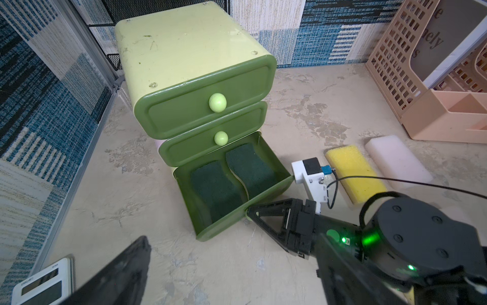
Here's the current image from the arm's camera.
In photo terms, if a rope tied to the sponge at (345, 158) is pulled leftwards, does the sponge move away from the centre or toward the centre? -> toward the centre
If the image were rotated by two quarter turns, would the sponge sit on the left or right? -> left
